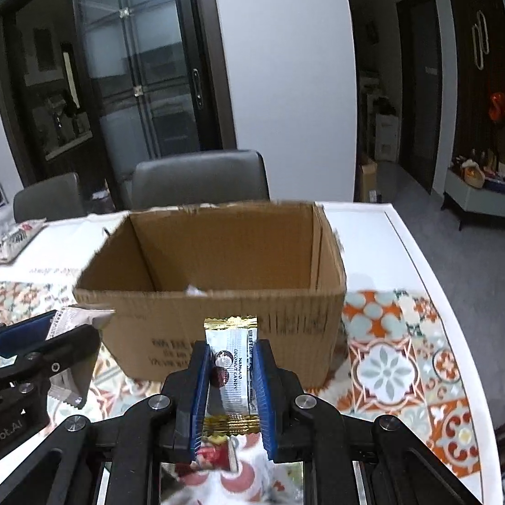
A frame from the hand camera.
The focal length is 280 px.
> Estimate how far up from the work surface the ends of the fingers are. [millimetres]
Approx. 183 mm.
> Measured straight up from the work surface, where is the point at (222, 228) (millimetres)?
Approx. 125 mm.
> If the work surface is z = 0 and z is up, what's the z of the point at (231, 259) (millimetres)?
Approx. 79 mm.
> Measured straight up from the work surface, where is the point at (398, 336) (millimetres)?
Approx. 0 mm.
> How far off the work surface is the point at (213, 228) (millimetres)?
Approx. 126 mm.
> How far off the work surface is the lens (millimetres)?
Approx. 293 mm.
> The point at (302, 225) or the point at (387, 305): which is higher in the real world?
The point at (302, 225).
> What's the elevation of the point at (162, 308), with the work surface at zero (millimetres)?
Approx. 144 mm.
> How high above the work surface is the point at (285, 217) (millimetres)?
Approx. 137 mm.
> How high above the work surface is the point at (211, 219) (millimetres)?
Approx. 137 mm.
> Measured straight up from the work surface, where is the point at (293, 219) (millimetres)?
Approx. 132 mm.
